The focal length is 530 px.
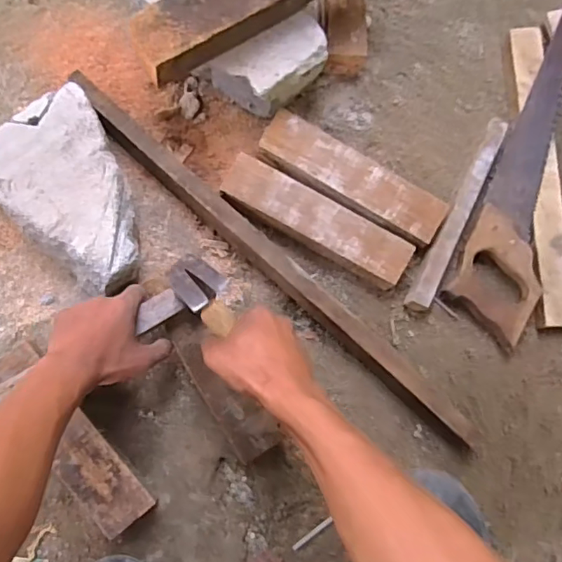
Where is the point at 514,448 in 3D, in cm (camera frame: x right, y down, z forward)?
(26.3, 19.5, 62.5)

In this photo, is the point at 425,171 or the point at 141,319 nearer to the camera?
the point at 141,319

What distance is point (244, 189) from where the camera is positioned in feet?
2.002

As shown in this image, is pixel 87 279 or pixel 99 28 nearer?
pixel 87 279

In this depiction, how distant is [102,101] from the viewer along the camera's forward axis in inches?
23.83

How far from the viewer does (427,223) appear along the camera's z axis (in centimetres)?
63.1

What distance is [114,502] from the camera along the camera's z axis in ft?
1.638

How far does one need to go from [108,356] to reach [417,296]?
0.349 m

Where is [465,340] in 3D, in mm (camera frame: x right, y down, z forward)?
(208, 72, 640)

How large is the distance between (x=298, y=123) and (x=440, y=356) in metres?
0.310

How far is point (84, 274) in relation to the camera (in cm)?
54.6

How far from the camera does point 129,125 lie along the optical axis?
1.980 feet

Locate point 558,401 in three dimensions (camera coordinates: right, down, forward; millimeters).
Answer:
(313, 143, 641)

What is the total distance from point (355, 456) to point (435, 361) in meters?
0.309

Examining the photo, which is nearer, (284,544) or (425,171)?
(284,544)

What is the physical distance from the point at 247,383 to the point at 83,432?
0.209 metres

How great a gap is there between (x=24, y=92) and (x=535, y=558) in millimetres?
793

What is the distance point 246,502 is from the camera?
0.569 metres

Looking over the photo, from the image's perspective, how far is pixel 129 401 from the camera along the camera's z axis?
565 millimetres

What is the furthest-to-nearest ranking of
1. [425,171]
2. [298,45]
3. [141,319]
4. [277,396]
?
[425,171] > [298,45] > [141,319] > [277,396]

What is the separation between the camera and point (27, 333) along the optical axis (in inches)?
22.32

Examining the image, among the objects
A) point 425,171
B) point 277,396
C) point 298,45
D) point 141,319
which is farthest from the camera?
point 425,171

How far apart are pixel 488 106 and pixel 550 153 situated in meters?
0.094
